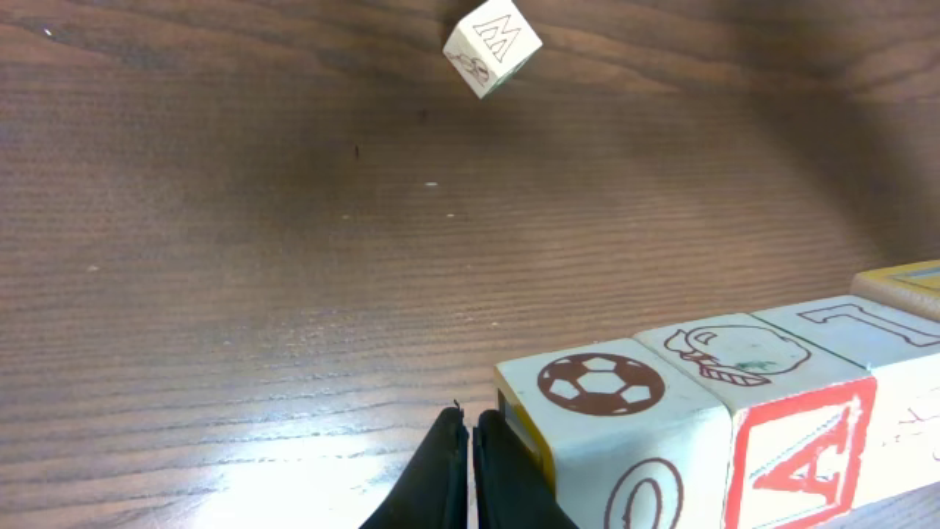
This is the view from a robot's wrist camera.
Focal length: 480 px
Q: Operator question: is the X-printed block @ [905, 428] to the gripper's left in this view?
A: no
